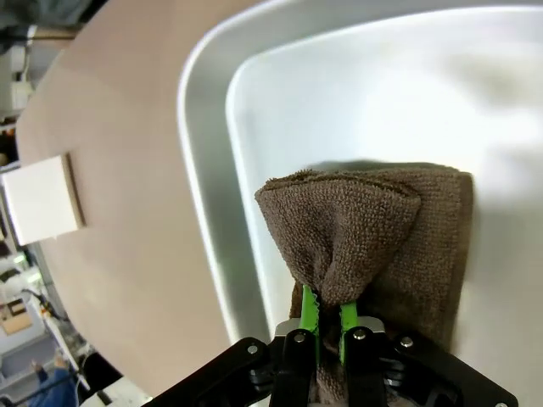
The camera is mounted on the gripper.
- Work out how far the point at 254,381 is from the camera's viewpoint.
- ~9.2 cm.
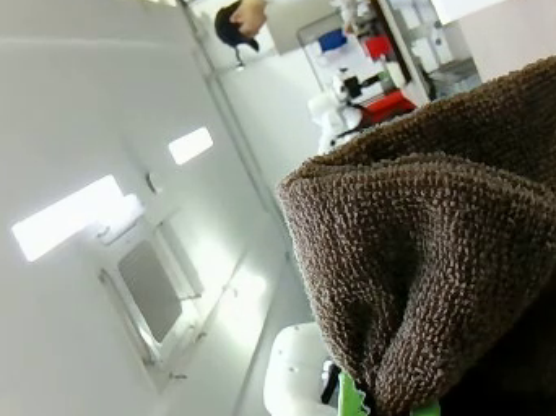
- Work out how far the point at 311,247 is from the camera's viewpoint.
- ~13.5 cm.
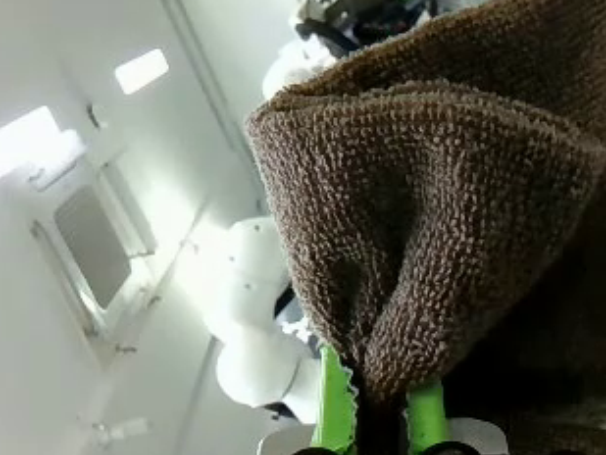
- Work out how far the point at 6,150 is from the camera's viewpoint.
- ~272.3 cm.
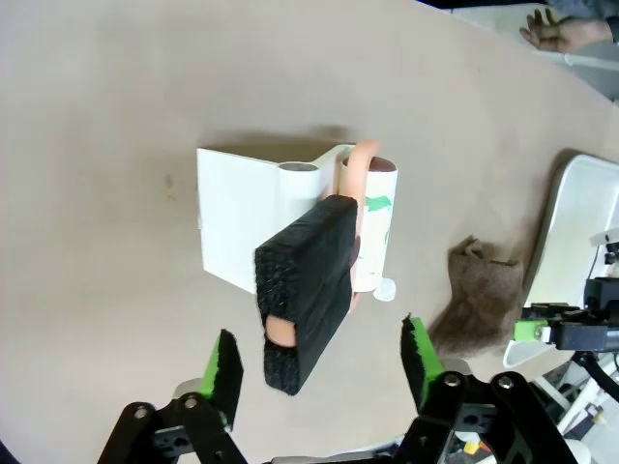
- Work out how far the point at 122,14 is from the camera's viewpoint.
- ~18.1 cm.
